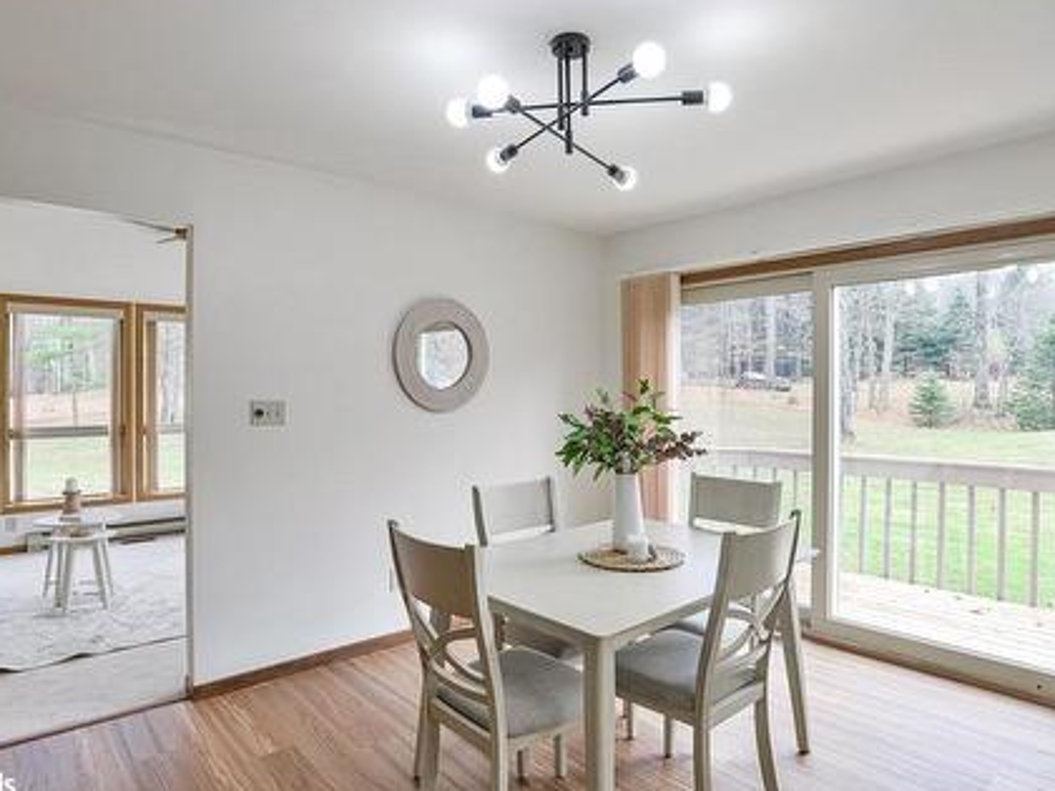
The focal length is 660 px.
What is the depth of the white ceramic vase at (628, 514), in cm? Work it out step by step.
Endpoints: (630, 473), (630, 555)
Actual size ≈ 28.6 cm
Size in pixels = 555 - 473 = 82 px
Depth = focal length × actual size / size in pixels = 660 × 28.6 / 82 = 230.2 cm
